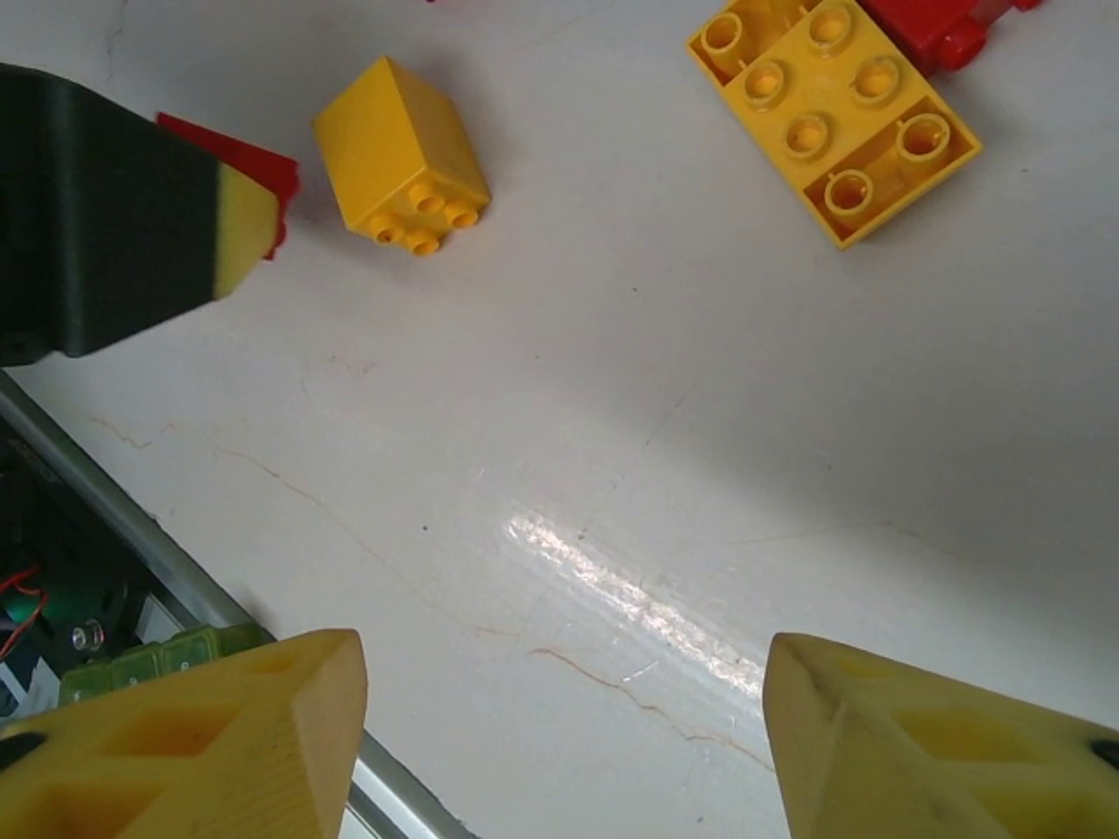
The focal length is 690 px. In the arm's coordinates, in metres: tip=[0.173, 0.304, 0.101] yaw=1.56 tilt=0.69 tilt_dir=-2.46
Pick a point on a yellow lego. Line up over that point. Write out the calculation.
Yellow lego: pixel (394, 144)
Spot straight below the gripper: (729, 566)
Offset right in the picture ≈ -0.081 m
Offset up in the picture ≈ 0.112 m
Picture right, in the arm's axes = (cos(yaw), sin(yaw)) = (cos(1.56), sin(1.56)) = (0.011, 1.000)
Picture up, in the arm's axes = (-sin(yaw), cos(yaw)) = (-1.000, 0.011)
Move = offset right × picture right + offset up × picture up = -0.081 × (0.011, 1.000) + 0.112 × (-1.000, 0.011) = (-0.113, -0.080) m
New position = tip + move = (0.173, 0.304) + (-0.113, -0.080) = (0.060, 0.224) m
Distance to move = √((-0.113)² + (-0.080)²) = 0.138 m
Lined up to begin with (within 0.02 m)? 0.138 ≥ 0.02, so no
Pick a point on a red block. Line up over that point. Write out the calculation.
Red block: pixel (273, 170)
Spot straight below the gripper: (729, 566)
Offset right in the picture ≈ -0.123 m
Offset up in the picture ≈ 0.111 m
Picture right, in the arm's axes = (cos(yaw), sin(yaw)) = (cos(1.56), sin(1.56)) = (0.011, 1.000)
Picture up, in the arm's axes = (-sin(yaw), cos(yaw)) = (-1.000, 0.011)
Move = offset right × picture right + offset up × picture up = -0.123 × (0.011, 1.000) + 0.111 × (-1.000, 0.011) = (-0.112, -0.122) m
New position = tip + move = (0.173, 0.304) + (-0.112, -0.122) = (0.061, 0.182) m
Distance to move = √((-0.112)² + (-0.122)²) = 0.166 m
Lined up to begin with (within 0.02 m)? 0.166 ≥ 0.02, so no
